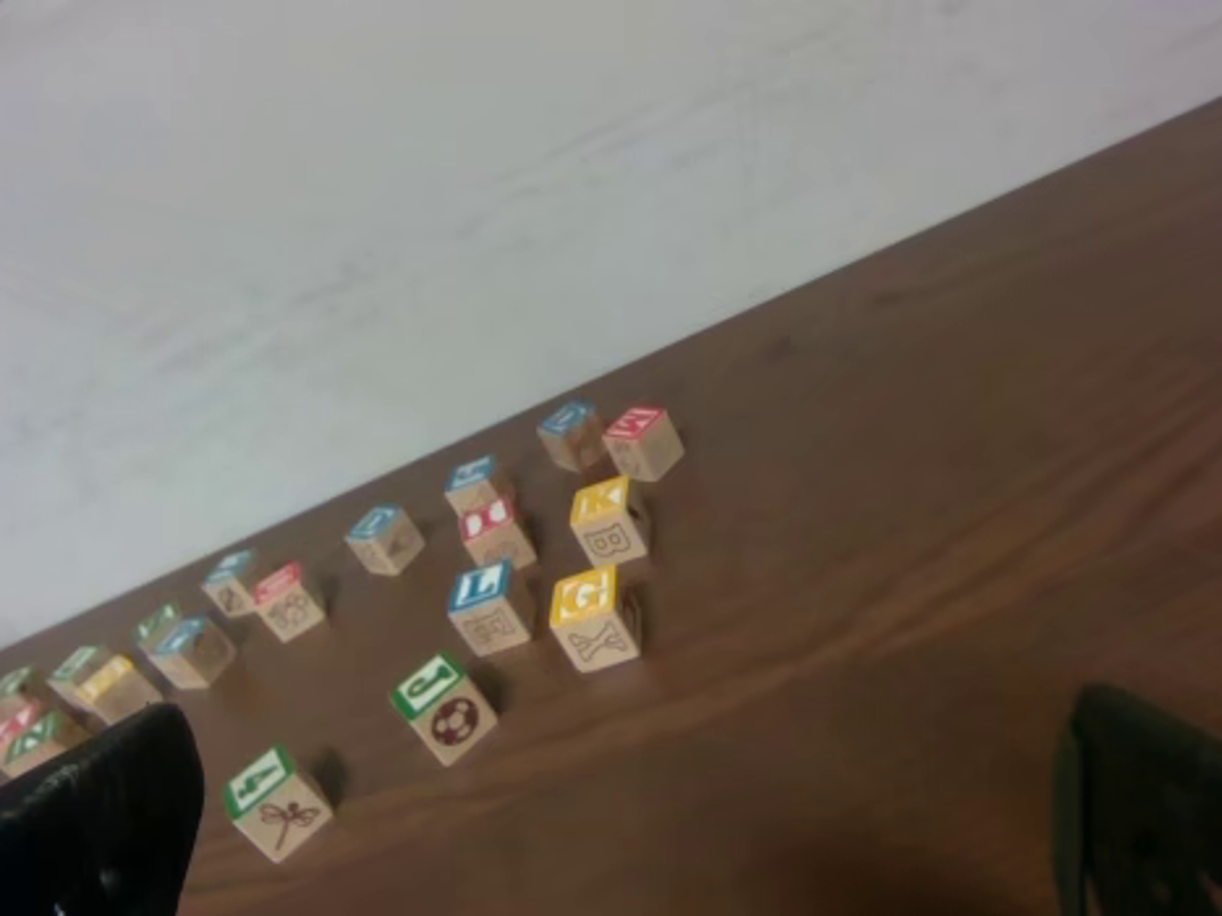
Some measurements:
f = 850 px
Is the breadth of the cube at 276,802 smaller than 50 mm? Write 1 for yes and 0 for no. 1
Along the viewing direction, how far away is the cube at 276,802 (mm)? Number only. 349
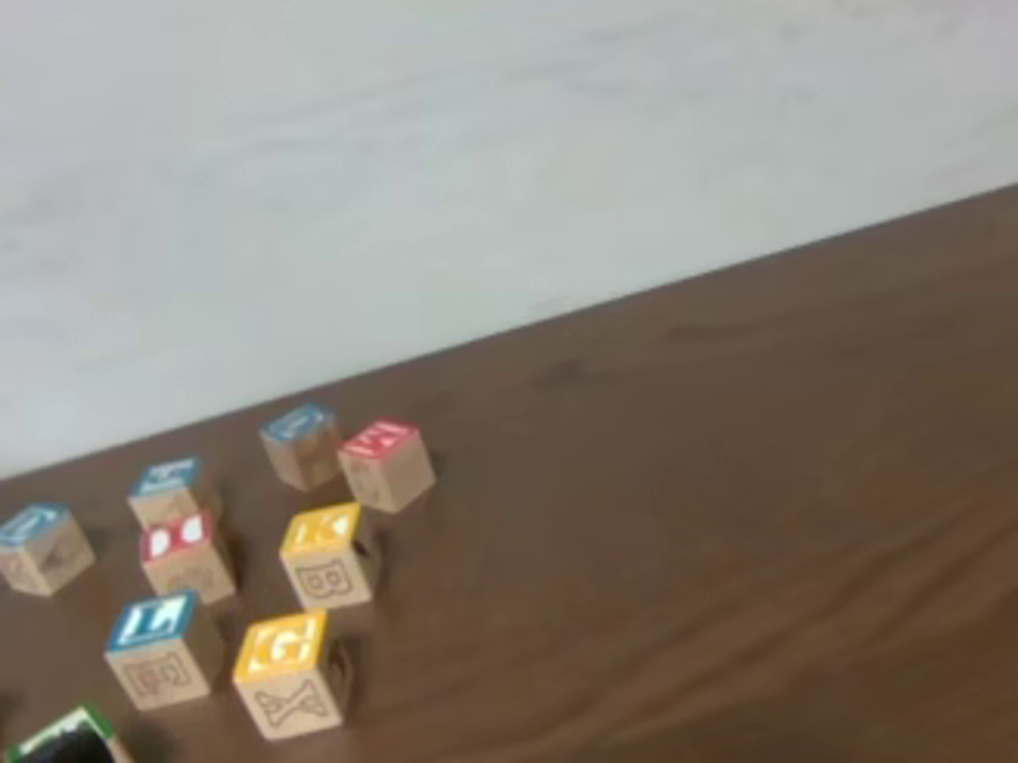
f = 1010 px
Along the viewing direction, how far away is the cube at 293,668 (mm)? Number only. 342
